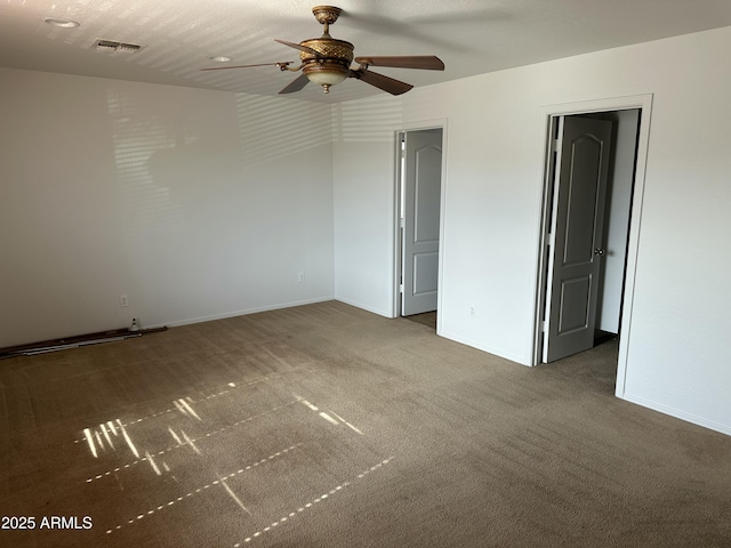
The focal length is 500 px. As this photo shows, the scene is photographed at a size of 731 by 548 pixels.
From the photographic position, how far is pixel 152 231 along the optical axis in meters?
5.18

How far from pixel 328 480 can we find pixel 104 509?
1.10 m

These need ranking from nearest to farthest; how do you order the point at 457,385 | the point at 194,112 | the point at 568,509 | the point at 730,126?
the point at 568,509 < the point at 730,126 < the point at 457,385 < the point at 194,112

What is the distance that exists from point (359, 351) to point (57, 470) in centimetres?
256

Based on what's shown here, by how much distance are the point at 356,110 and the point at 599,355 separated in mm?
3693

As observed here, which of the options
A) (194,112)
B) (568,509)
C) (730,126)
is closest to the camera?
(568,509)

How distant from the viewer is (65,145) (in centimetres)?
461

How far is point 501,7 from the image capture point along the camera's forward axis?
263cm

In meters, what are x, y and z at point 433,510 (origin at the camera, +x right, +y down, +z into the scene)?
(0.33, 1.15, 2.44)

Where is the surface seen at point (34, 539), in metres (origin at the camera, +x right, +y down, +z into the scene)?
(-1.48, 1.19, 2.24)

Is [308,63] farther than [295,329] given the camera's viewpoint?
No

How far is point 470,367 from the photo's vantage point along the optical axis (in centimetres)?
429

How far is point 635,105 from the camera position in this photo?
133 inches

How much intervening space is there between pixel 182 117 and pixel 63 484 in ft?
12.3

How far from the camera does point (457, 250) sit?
485cm

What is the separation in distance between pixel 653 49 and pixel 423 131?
2.59 meters

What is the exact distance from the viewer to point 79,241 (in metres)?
4.79

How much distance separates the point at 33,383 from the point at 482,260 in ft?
12.7

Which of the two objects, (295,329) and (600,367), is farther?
(295,329)

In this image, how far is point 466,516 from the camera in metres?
2.40

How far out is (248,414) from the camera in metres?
3.41

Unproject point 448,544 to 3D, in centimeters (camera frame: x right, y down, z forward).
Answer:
(37, 120, 222)

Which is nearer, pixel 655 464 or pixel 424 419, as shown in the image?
pixel 655 464
